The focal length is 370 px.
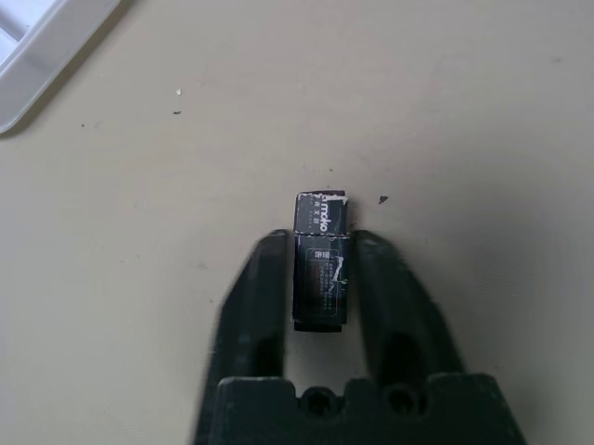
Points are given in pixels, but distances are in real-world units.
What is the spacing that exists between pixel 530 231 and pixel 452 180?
30 millimetres

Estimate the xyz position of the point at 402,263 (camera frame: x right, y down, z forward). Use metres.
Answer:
(0.030, 0.011, 0.099)

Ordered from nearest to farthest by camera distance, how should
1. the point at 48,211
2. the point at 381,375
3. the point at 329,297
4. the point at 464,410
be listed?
the point at 464,410
the point at 381,375
the point at 329,297
the point at 48,211

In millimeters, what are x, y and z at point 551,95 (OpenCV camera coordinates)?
(89, -43, 123)

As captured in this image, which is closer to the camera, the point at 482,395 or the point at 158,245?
the point at 482,395

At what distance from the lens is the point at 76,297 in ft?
0.42

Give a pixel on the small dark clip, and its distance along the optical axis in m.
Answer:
(320,215), 0.112 m

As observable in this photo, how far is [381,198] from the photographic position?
124 mm

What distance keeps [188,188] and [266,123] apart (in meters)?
0.04

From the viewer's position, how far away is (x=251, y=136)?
12.9 cm

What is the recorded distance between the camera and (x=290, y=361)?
0.392ft

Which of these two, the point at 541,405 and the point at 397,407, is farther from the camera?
the point at 541,405

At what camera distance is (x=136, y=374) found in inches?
4.83

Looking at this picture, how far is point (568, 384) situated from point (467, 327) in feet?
0.11

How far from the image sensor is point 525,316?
0.12 metres

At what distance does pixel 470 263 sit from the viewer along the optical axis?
11.9 cm

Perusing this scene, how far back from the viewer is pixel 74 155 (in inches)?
5.23
